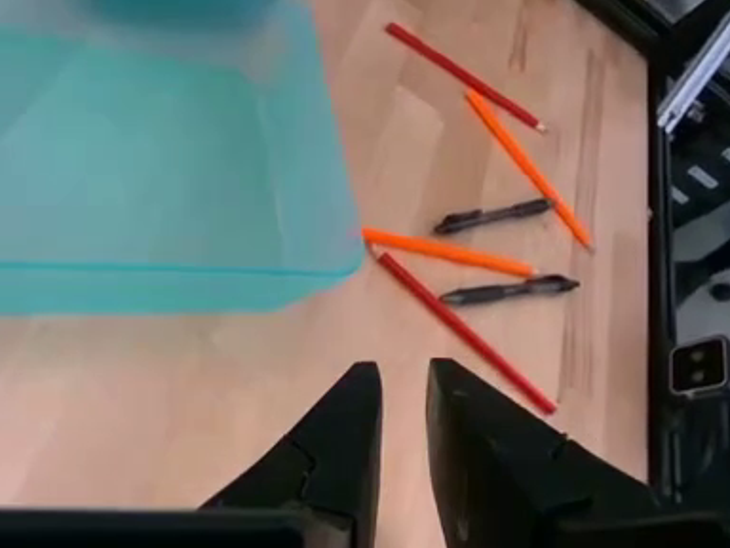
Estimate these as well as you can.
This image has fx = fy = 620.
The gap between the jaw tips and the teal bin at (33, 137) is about 287 mm.
